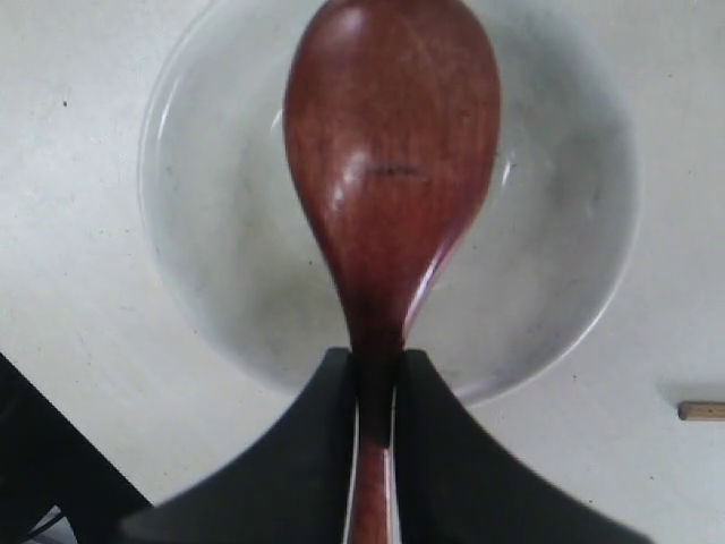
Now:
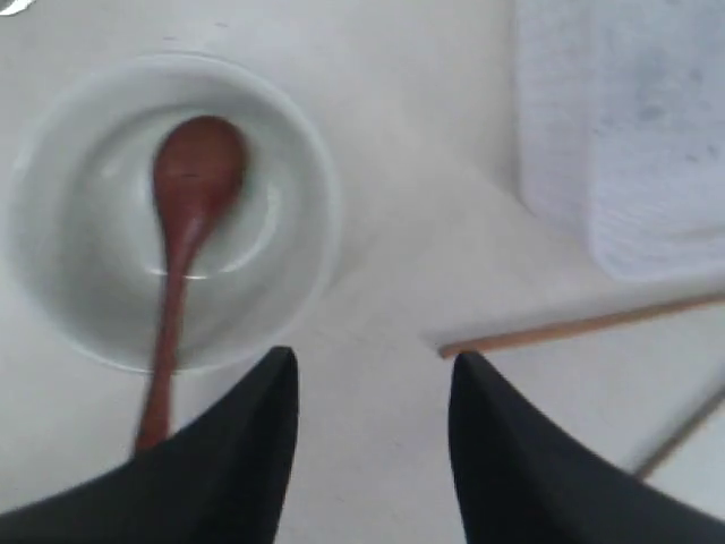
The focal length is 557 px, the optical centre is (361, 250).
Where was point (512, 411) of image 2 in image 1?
on the gripper
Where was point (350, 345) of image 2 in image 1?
[565, 377]
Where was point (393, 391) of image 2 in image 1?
[606, 441]
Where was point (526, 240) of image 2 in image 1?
out of view
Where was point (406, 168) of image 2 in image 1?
out of view
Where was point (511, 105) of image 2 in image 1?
out of view
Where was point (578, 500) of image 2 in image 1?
on the gripper
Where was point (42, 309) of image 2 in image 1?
[206, 300]
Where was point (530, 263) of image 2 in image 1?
out of view
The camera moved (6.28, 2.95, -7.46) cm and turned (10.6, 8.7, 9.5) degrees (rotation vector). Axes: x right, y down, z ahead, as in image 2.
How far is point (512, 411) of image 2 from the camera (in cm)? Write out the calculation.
Same point in image 1: it moves with the camera, so can't triangulate
Estimated depth ≈ 9.0 cm
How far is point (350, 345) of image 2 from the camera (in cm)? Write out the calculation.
Same point in image 1: (565, 377)
Lens distortion: small
Corrected for the turn = (565, 377) rotated by (-10.6, -8.7, -9.5) degrees = (509, 453)
Disparity in x = 509 - 350 = 159 px
Pixels from centre = 509 - 361 = 148 px
Depth = (focal length · move right - pixels from centre · move ahead) / disparity = (557 · 6.28 - 148 · (-7.46)) / 159 = (3497.96 - (-1104.08)) / 159 = 4602.04 / 159 = 28.9 cm
